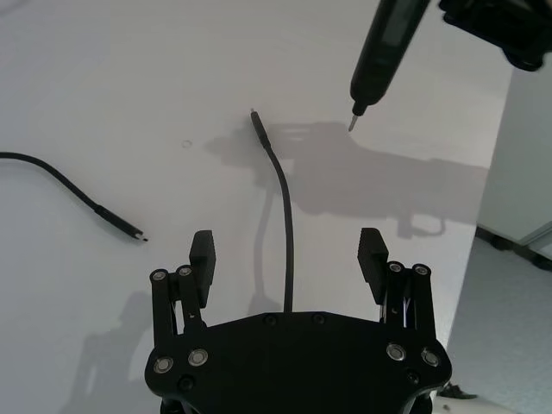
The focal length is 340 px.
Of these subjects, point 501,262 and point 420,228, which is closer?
point 420,228

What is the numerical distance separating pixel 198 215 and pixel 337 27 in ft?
1.323

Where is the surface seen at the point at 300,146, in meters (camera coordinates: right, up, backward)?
(0.023, 0.055, -0.337)

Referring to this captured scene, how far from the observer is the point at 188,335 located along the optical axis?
0.360ft

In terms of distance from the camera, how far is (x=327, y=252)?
0.887 ft

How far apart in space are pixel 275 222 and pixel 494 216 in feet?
3.175

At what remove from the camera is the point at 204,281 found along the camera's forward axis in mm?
149

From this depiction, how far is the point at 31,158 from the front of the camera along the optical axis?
25.8 cm

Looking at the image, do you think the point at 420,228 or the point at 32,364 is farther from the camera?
the point at 420,228

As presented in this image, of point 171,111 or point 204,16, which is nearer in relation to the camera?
point 171,111

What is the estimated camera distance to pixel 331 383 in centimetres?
9.4

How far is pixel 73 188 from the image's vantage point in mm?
251

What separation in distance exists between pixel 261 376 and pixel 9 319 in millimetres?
180

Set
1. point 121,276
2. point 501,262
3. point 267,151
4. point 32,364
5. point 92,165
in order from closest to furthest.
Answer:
point 32,364 → point 121,276 → point 92,165 → point 267,151 → point 501,262

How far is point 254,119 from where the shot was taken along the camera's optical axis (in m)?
0.341

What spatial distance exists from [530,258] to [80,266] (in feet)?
4.679

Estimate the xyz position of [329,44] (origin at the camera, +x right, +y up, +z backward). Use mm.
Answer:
(73, 223, -479)

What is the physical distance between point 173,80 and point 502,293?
1.188m

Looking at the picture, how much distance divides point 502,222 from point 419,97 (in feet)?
2.533

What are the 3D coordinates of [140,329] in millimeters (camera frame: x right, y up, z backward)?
(-84, -78, -208)

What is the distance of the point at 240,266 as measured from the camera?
0.251m

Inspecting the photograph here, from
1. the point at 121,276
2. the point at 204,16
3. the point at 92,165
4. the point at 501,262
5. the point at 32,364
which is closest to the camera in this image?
the point at 32,364

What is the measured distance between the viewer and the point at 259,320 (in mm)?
115
